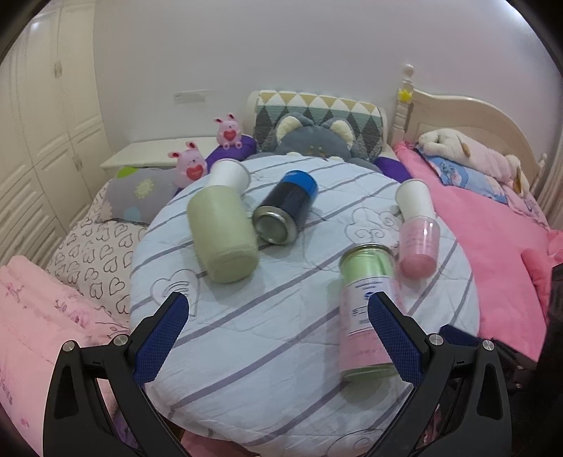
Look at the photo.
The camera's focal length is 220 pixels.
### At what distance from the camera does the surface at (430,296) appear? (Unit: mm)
The surface at (430,296) sits about 228 mm away.

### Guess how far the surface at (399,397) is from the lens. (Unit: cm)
It's roughly 14.1 cm from the lens.

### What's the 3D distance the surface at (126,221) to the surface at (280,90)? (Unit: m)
Around 1.116 m, point to point.

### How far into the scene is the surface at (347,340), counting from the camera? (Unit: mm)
It's 160 mm away.

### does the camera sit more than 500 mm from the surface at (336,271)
Nope.

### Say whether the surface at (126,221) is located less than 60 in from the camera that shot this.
Yep.

